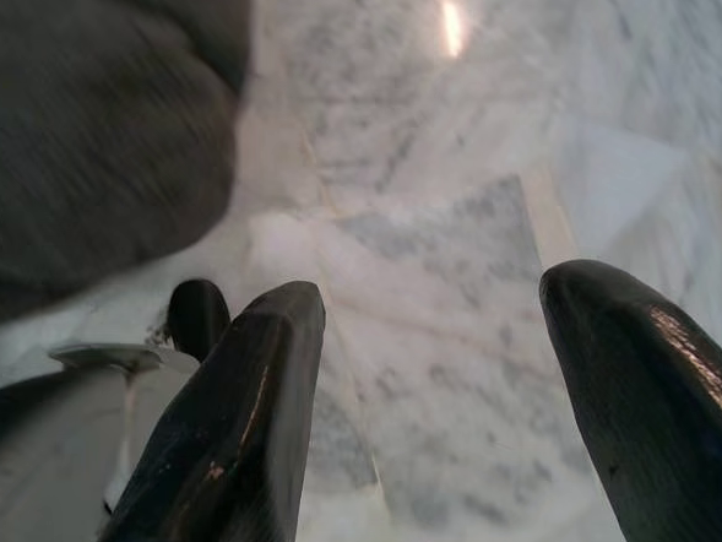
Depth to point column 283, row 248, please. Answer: Approximately 0.632 metres
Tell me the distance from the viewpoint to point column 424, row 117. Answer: Approximately 0.640 metres
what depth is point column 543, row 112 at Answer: Approximately 0.671 metres
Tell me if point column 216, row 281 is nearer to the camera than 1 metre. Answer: Yes
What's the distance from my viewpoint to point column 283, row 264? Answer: Approximately 0.633 metres
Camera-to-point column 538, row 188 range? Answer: Approximately 0.672 metres
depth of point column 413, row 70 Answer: Approximately 0.634 metres
